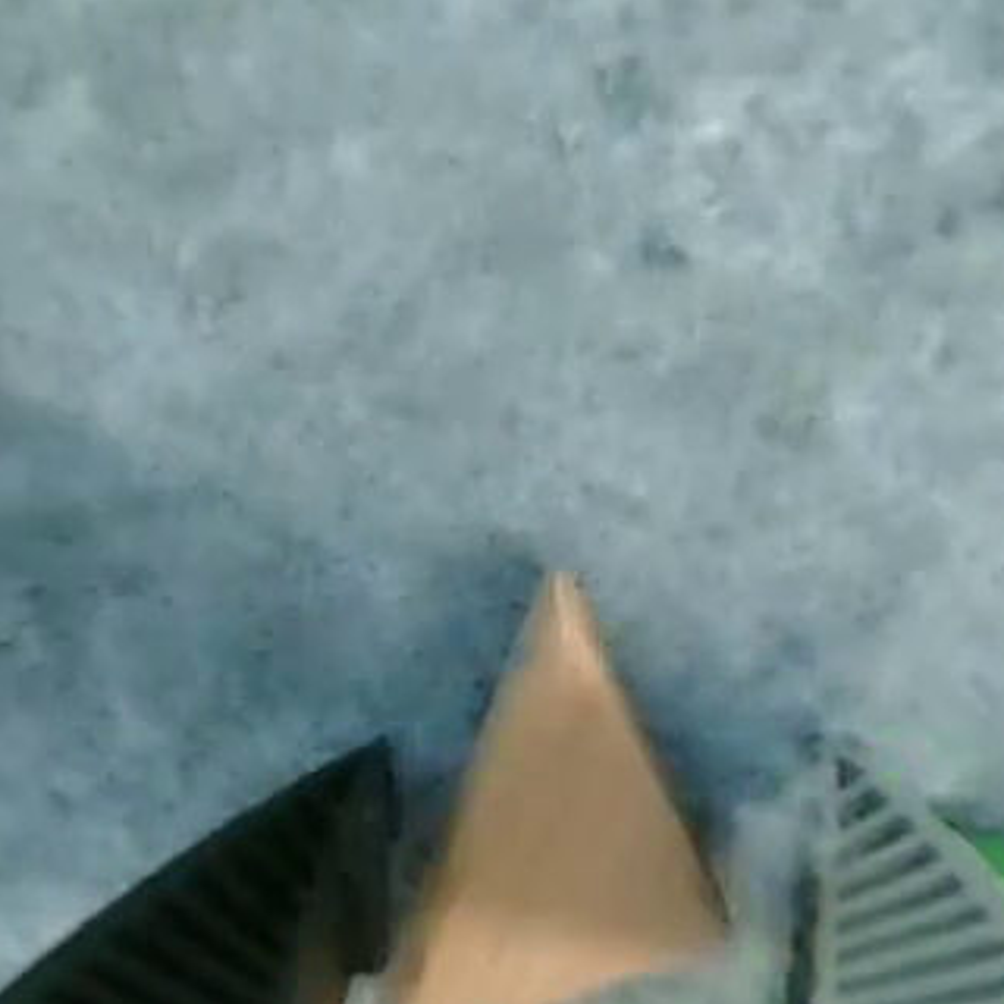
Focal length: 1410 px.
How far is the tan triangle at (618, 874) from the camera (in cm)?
11.4
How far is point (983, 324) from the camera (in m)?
0.102
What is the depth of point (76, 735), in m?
0.119
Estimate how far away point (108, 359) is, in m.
0.105
